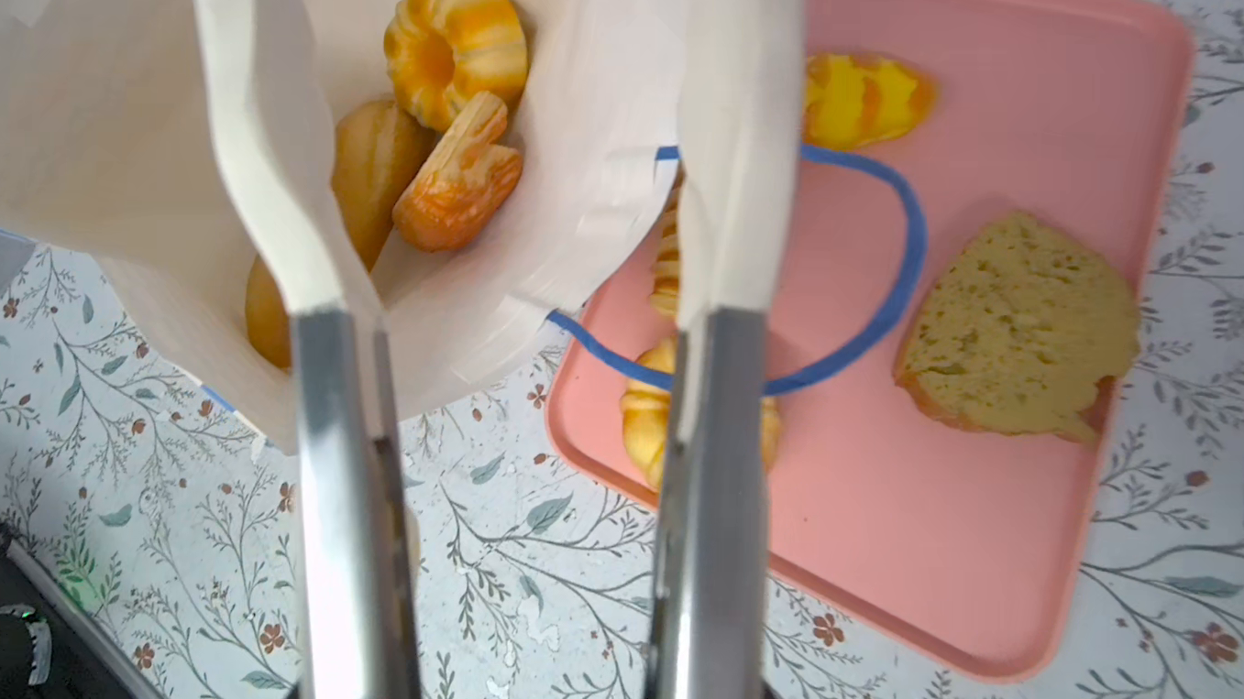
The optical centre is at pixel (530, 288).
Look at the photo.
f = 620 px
How many centimeters is the flat slice from the camera along each axis? The axes are x right, y down, z forward; give signed x, y, z.
(25.1, 2.3, 31.7)
Report the vector from the camera to the triangular pie as three numbers in centimeters, with axes x right, y down, z forward.
(-3.9, -5.2, 32.4)
Using the camera axes x right, y down, z forward, what are the x, y, z coordinates of the croissant in centimeters?
(19.6, -10.4, 36.3)
